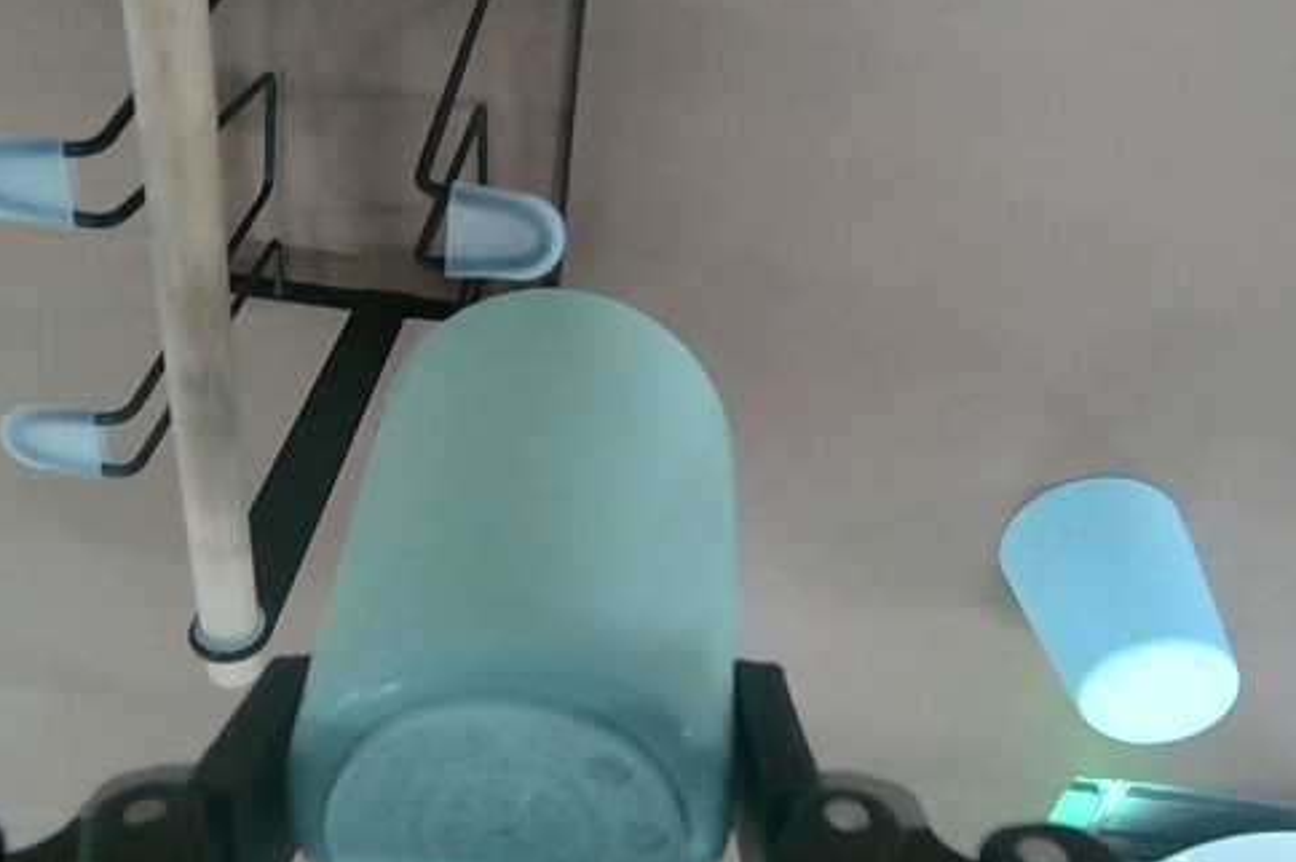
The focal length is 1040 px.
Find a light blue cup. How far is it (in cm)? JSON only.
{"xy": [1120, 606], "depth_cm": 38.6}
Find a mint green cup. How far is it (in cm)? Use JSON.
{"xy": [531, 595], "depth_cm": 13.2}
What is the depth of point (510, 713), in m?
0.122
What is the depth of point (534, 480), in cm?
15.1
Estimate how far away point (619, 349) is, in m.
0.183
